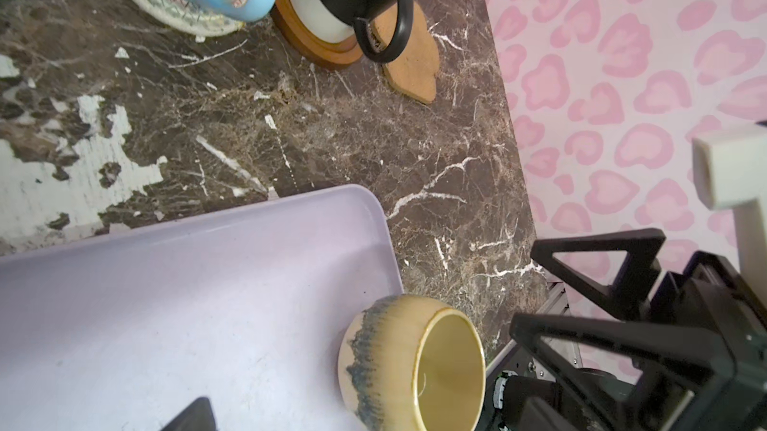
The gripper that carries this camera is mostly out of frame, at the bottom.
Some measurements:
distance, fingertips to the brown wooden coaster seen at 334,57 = 28 cm
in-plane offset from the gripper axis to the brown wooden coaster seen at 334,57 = left by 2 cm; up by 9 cm
